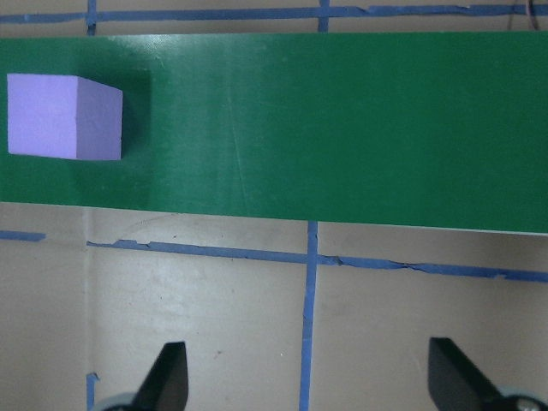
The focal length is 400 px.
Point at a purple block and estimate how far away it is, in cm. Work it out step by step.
Location: (62, 116)
Edge pixels: (62, 158), (65, 76)
Apparent size = √((65 − 62)² + (158 − 76)²) = 82 px
Real size ≈ 6.1 cm
Depth = focal length × real size ÷ apparent size = 400 × 6.1 ÷ 82 = 29.8 cm
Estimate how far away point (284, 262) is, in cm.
41.1
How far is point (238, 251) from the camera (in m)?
0.42
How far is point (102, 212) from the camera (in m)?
0.44
